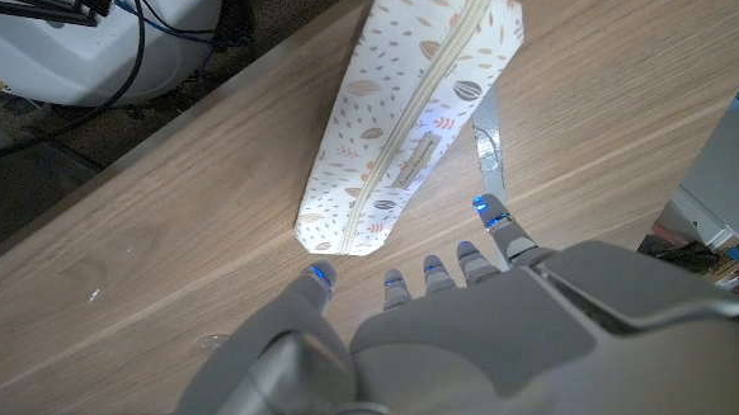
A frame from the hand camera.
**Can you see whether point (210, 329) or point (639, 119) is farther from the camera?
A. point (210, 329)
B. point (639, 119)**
A

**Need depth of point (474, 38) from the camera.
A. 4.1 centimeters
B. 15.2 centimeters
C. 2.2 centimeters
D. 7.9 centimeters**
B

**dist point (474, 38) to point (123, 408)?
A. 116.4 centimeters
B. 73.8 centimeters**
B

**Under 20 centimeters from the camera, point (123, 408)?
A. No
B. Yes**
A

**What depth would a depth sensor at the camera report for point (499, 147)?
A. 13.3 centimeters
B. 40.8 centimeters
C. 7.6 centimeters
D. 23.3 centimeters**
D

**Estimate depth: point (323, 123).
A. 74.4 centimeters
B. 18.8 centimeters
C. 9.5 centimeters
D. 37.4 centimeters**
B

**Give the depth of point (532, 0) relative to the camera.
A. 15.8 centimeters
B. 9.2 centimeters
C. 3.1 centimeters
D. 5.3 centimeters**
A

